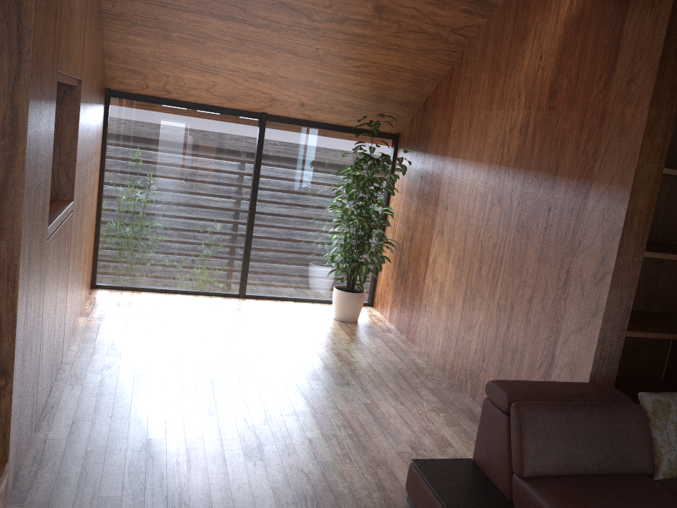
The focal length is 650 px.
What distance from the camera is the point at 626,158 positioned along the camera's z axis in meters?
2.83

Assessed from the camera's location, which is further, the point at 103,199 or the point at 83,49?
the point at 103,199

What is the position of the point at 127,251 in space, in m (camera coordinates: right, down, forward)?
(-1.69, -0.02, 5.24)

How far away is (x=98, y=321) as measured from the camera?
175 inches

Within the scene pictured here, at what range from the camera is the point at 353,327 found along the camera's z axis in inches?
202

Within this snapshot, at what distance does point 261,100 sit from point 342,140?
0.80 metres

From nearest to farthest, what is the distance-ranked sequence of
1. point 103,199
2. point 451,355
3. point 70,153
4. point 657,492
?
1. point 657,492
2. point 70,153
3. point 451,355
4. point 103,199

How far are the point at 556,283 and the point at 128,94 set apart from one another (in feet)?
11.4

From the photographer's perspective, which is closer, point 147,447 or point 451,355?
point 147,447

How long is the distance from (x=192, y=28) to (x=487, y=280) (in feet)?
8.24

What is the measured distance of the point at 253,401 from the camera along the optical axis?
11.5 feet

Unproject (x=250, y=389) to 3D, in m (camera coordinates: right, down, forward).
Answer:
(-0.50, 0.76, 3.66)

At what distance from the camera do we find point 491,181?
3969 mm

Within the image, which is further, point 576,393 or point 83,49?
point 83,49

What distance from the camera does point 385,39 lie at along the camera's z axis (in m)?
4.39

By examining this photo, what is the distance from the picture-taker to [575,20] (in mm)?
3281

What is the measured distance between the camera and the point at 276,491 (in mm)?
2676

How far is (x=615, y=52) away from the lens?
2.96 metres

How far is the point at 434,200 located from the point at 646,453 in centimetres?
255

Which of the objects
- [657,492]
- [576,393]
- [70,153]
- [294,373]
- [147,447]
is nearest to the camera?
[657,492]

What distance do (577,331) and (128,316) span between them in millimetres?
3066

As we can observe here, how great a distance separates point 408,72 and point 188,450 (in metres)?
3.11

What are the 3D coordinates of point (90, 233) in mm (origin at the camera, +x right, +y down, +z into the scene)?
(-1794, -148, 4744)
